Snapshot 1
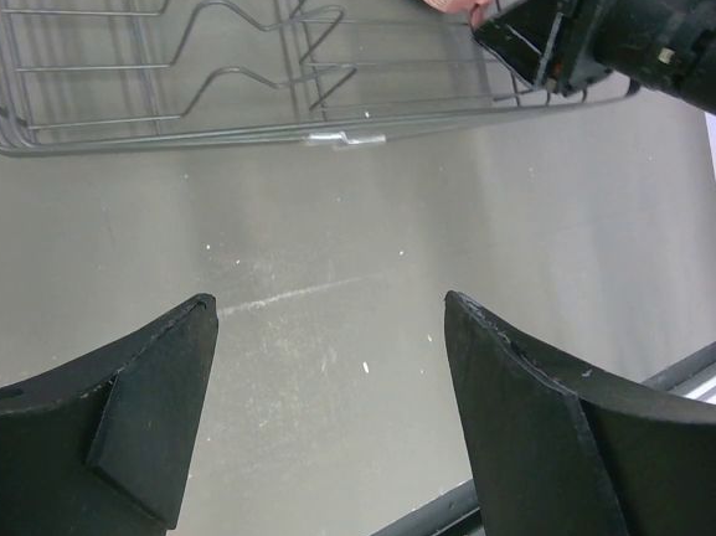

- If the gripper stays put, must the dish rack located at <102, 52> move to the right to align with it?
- yes
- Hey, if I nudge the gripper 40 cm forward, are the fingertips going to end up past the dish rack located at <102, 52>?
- yes
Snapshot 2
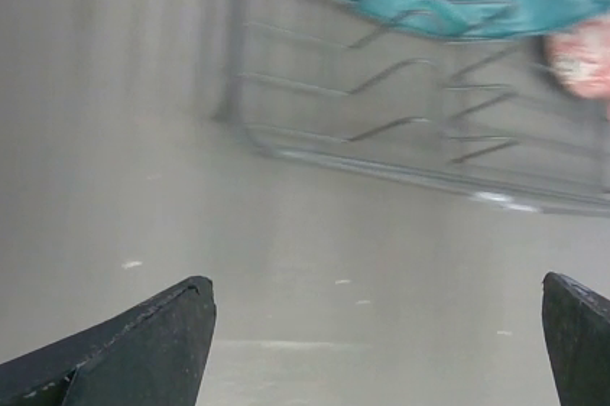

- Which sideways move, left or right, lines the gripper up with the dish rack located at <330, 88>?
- left
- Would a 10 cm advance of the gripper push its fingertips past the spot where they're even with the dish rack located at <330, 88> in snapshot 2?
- no
